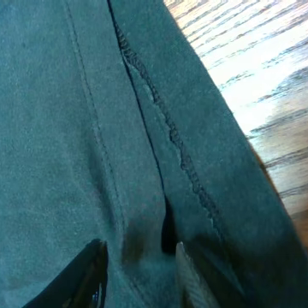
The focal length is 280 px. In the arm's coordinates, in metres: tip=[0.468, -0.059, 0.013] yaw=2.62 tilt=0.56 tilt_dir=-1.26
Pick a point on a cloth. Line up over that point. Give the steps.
Cloth: at (23, 145)
Where the gripper would land: (159, 237)
Error right in the image ~ -0.079 m
Error up in the image ~ 0.034 m
Image right, in the arm's axes = (cos(yaw), sin(yaw)) = (cos(2.62), sin(2.62)) = (-0.867, 0.498)
Image up, in the arm's axes = (-sin(yaw), cos(yaw)) = (-0.498, -0.867)
Move = error right * image right + error up * image up = -0.079 * (-0.867, 0.498) + 0.034 * (-0.498, -0.867) = (0.052, -0.069) m
Target = tip + move = (0.468, -0.059) + (0.052, -0.069) = (0.520, -0.128) m
Distance to move = sqrt(0.052**2 + (-0.069)**2) = 0.086 m
Already lined up (within 0.02 m)? 0.086 >= 0.02, so no
